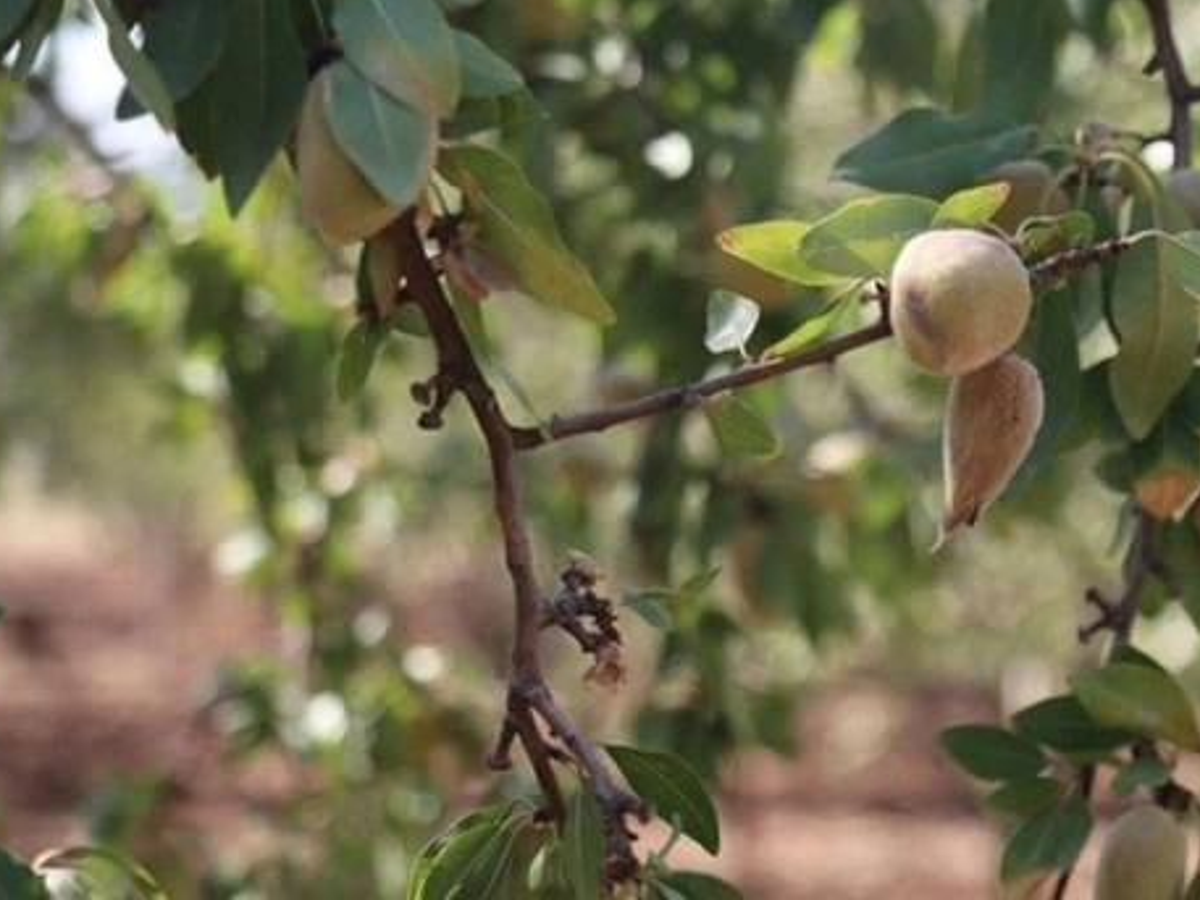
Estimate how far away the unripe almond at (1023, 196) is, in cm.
131.5
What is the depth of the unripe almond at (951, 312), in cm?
118.0
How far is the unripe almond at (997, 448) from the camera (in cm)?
121.6
